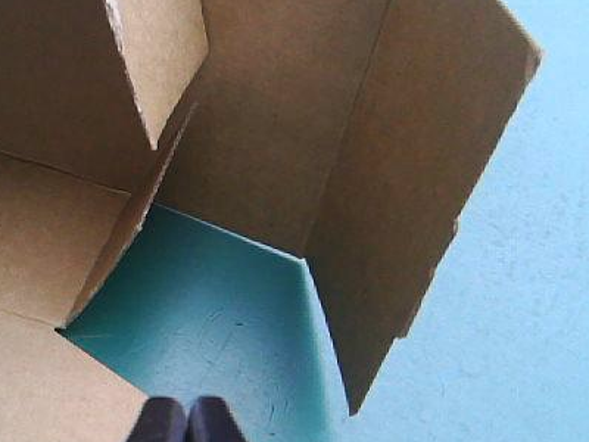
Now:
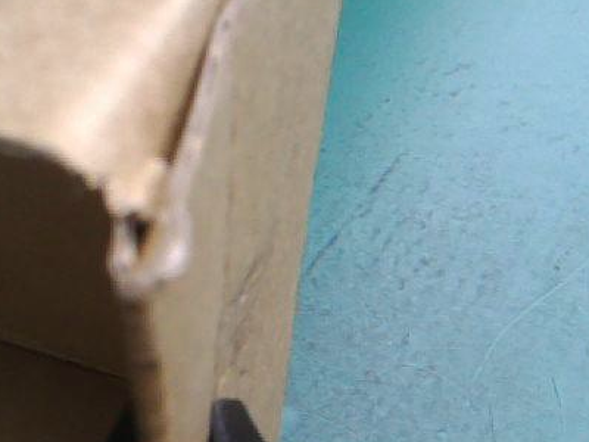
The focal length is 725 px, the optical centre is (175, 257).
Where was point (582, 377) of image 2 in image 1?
hidden
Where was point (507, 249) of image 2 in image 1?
hidden
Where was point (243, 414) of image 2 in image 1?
on the gripper
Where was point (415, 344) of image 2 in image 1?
hidden
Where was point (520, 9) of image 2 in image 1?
out of view
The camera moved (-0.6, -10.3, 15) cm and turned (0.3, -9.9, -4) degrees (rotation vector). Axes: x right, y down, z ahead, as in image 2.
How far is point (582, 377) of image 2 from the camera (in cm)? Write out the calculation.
In image 1: hidden, so can't triangulate
Depth by eye ≈ 26.9 cm
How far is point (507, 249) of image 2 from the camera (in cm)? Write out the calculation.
In image 1: hidden, so can't triangulate
Depth by eye ≈ 30.3 cm
